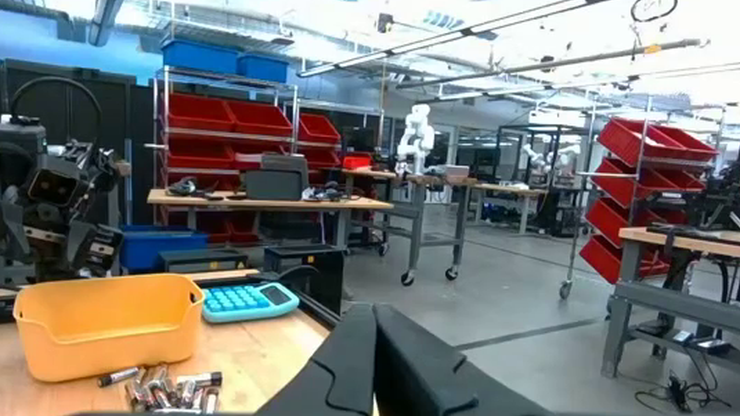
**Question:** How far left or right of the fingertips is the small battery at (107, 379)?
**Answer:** 240 millimetres to the left

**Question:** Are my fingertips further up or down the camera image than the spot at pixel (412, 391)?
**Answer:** up

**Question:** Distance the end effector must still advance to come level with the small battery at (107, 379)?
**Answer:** 291 millimetres

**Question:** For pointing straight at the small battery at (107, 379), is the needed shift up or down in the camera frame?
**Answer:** down

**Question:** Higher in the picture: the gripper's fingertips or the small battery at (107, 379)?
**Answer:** the gripper's fingertips

